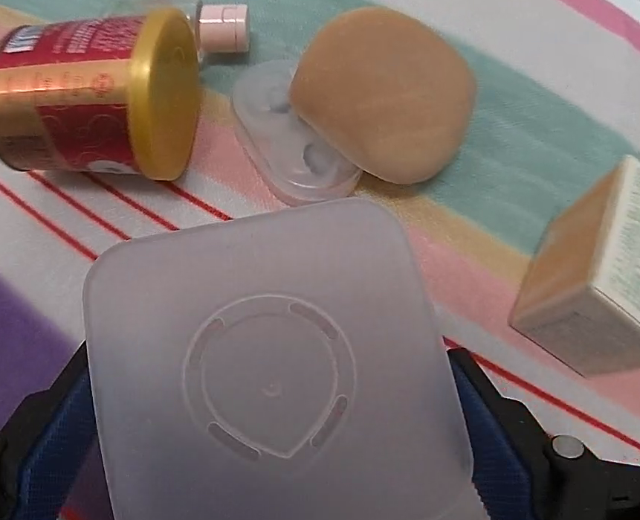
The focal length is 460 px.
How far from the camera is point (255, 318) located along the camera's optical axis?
10.5cm

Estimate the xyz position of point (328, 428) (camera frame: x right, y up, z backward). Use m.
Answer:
(0.003, -0.038, -0.097)

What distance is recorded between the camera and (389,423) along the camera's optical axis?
0.324 feet

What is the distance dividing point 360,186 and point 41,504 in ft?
0.442

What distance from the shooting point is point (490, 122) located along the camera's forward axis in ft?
0.564

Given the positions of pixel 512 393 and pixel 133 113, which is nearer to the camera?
pixel 133 113

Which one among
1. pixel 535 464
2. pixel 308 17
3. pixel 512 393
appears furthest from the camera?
pixel 308 17

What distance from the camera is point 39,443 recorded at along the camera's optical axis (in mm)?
71

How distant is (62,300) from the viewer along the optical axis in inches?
5.46

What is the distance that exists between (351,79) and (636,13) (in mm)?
235

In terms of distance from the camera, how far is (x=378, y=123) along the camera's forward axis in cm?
13.5

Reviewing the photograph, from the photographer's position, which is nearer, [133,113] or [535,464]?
[535,464]

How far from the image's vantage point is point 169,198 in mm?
152

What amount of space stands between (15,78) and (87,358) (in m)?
0.085

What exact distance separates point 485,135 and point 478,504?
0.135 meters

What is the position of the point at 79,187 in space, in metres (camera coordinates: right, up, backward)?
(-0.089, 0.026, -0.151)

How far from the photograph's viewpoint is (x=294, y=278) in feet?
0.360

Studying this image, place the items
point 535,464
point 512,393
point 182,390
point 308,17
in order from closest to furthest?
1. point 535,464
2. point 182,390
3. point 512,393
4. point 308,17

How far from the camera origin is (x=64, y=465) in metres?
0.079

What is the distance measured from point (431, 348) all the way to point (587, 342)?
0.190 ft

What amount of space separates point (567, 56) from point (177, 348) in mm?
218

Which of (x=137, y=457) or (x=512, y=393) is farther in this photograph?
(x=512, y=393)

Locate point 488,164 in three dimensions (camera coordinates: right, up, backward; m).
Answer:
(0.066, 0.035, -0.166)
